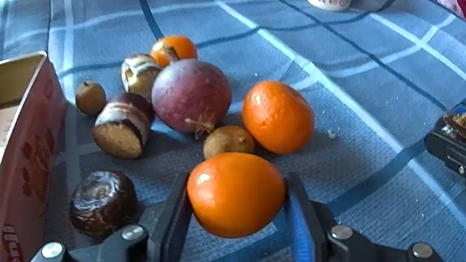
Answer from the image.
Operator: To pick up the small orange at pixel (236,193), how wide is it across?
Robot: about 35 mm
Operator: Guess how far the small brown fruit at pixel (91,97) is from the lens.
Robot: about 184 mm
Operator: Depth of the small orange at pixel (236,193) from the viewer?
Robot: about 90 mm
